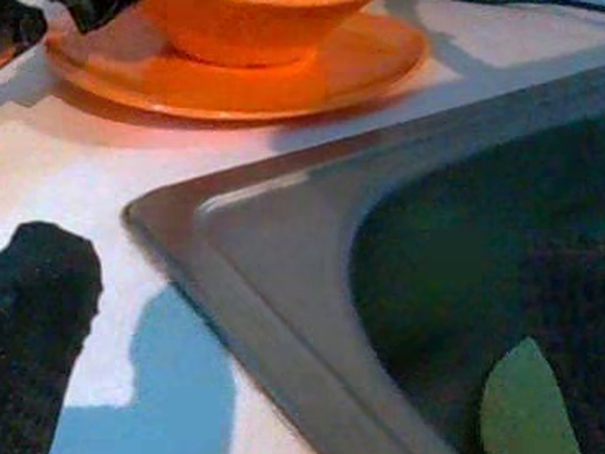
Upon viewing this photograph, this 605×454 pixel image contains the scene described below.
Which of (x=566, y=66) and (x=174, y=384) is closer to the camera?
(x=174, y=384)

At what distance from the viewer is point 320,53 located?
1.331 feet

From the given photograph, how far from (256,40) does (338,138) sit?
2.88 inches

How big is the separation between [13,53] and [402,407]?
0.199 m

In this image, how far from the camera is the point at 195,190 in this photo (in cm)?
27.6

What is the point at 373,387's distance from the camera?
0.677 feet

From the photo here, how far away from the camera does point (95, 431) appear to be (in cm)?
18.6

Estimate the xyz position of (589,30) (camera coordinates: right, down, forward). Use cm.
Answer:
(21.7, -14.9, 50.0)

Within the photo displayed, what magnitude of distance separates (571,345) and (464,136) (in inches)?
10.52

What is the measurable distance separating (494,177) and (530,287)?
0.270 metres

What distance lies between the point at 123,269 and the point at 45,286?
161mm

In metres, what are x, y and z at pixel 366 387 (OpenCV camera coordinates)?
(0.020, 0.049, 0.206)

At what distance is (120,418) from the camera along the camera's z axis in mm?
190

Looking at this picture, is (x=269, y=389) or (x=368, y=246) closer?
(x=269, y=389)

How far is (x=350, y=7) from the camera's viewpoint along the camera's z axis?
1.100 feet

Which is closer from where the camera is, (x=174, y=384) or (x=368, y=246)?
(x=174, y=384)

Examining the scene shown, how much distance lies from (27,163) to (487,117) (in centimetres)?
24.2

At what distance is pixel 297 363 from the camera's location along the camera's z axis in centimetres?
21.0

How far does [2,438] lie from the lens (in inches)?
2.77

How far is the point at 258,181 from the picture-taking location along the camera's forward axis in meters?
0.287

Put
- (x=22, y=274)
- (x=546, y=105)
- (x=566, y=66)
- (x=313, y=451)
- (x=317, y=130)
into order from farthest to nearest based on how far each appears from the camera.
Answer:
(x=566, y=66), (x=546, y=105), (x=317, y=130), (x=313, y=451), (x=22, y=274)

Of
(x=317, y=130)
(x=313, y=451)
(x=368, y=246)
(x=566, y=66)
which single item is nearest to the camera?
(x=313, y=451)

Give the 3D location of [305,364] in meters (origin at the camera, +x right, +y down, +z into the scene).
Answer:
(0.001, 0.043, 0.210)
